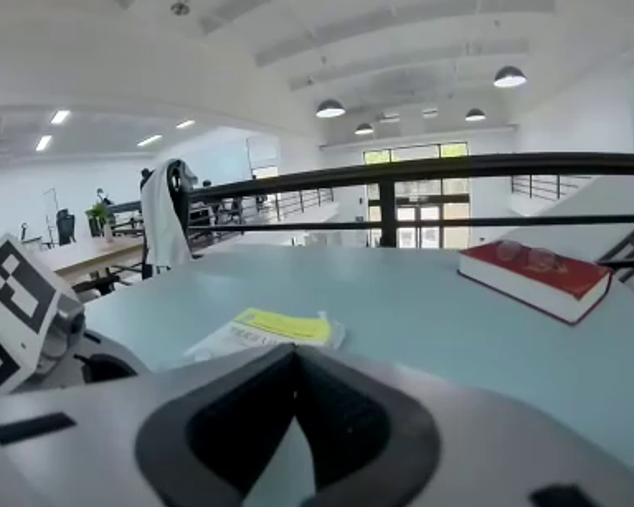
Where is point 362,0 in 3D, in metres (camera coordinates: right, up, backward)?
(0.722, 3.640, -2.561)

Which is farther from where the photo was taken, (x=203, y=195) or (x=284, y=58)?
(x=284, y=58)

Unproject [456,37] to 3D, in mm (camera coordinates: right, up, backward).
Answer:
(2593, 3799, -3211)

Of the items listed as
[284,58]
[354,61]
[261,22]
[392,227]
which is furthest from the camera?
[354,61]

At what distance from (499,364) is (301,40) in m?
4.992

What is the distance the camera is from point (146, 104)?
2.450m

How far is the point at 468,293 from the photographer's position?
0.444 meters

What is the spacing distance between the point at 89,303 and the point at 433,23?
17.051ft

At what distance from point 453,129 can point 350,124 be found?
101.15 inches

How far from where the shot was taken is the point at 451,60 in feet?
12.535

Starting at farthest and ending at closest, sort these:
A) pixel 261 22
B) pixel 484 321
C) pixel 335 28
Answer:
1. pixel 335 28
2. pixel 261 22
3. pixel 484 321

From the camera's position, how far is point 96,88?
1865 millimetres

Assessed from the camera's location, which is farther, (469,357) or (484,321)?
(484,321)

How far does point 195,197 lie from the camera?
1190 mm

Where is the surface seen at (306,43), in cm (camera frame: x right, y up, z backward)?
(-15.0, 360.9, -344.4)

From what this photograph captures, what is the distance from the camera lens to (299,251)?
835 mm

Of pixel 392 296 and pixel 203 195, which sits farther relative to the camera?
pixel 203 195

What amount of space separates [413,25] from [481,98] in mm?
3002

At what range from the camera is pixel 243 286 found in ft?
1.950

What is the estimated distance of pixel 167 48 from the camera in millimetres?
2451

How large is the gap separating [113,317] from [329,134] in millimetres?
6438

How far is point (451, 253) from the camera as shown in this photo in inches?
25.46

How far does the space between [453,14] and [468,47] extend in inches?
47.91
